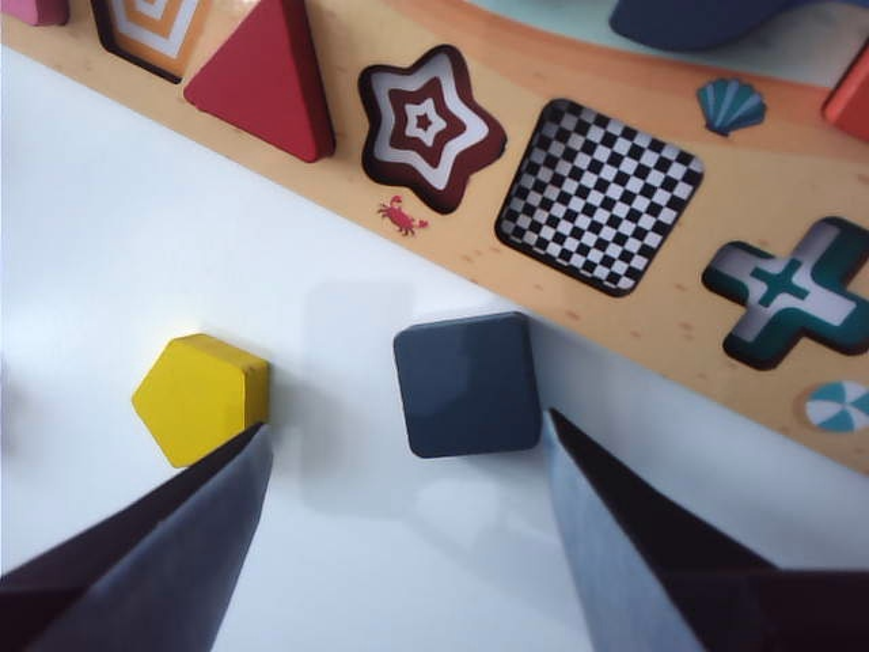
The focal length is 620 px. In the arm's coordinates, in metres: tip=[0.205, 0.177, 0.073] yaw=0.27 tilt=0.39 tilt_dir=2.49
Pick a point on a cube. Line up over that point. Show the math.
Cube: pixel (470, 385)
Where the gripper would land: (420, 419)
Error right in the picture ~ 0.012 m
Error up in the picture ~ 0.010 m
Picture right, in the arm's axes = (cos(yaw), sin(yaw)) = (cos(0.27), sin(0.27)) = (0.964, 0.267)
Picture up, in the arm's axes = (-sin(yaw), cos(yaw)) = (-0.267, 0.964)
Move = error right * picture right + error up * picture up = 0.012 * (0.964, 0.267) + 0.010 * (-0.267, 0.964) = (0.009, 0.013) m
Goal = tip + move = (0.205, 0.177) + (0.009, 0.013) = (0.214, 0.190) m
Distance to move = sqrt(0.009**2 + 0.013**2) = 0.016 m
Lined up before moving (within 0.02 m)? 0.016 < 0.02, so yes
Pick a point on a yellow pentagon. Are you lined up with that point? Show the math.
Yellow pentagon: pixel (201, 398)
Where the gripper would land: (420, 419)
Error right in the picture ~ -0.059 m
Error up in the picture ~ -0.003 m
Picture right, in the arm's axes = (cos(yaw), sin(yaw)) = (cos(0.27), sin(0.27)) = (0.964, 0.267)
Picture up, in the arm's axes = (-sin(yaw), cos(yaw)) = (-0.267, 0.964)
Move = error right * picture right + error up * picture up = -0.059 * (0.964, 0.267) + (-0.003) * (-0.267, 0.964) = (-0.056, -0.019) m
Goal = tip + move = (0.205, 0.177) + (-0.056, -0.019) = (0.149, 0.158) m
Distance to move = sqrt((-0.056)**2 + (-0.019)**2) = 0.059 m
Lined up (within 0.02 m)? 0.059 >= 0.02, so no
